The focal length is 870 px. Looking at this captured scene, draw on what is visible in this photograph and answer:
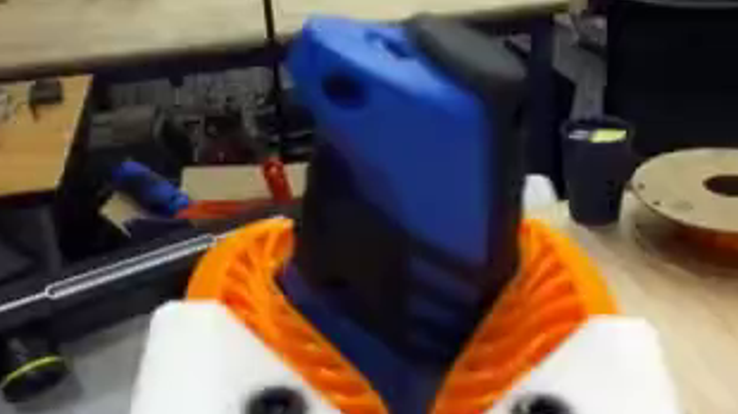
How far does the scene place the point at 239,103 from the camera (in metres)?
2.484

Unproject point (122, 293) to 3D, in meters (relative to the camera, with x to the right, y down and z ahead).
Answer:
(-0.086, 0.030, 0.306)

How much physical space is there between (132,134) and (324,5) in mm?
595

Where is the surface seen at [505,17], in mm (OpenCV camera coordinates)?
(331, -458, 2083)

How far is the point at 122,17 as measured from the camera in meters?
2.431

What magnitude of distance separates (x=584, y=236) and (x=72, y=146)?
105.0cm

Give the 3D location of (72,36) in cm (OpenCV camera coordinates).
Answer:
(-77.4, -44.6, 227.9)

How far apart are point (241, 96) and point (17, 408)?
7.621 ft

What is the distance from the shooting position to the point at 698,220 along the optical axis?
0.835 m

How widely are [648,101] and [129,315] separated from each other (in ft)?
5.620

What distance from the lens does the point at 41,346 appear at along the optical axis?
295mm

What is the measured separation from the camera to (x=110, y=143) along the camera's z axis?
2.204 metres

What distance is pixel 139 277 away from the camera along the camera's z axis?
307 millimetres

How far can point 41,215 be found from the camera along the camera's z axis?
1.446 metres

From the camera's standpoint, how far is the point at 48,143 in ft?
5.333

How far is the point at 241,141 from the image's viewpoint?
2.247 meters
